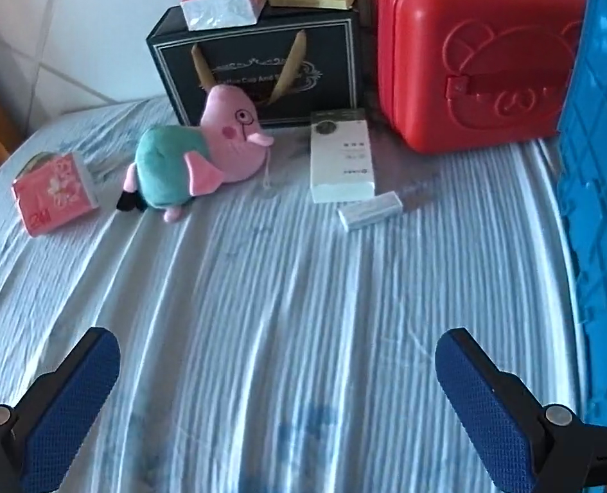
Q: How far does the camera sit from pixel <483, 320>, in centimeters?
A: 37.8 cm
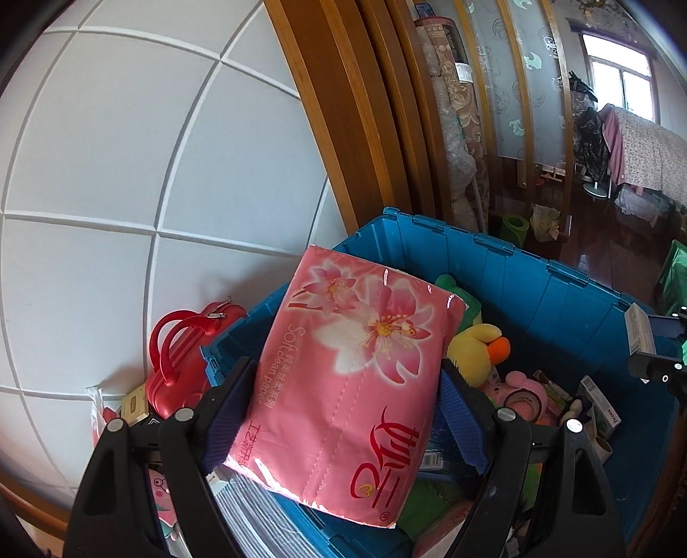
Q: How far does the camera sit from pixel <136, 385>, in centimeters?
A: 48.4 cm
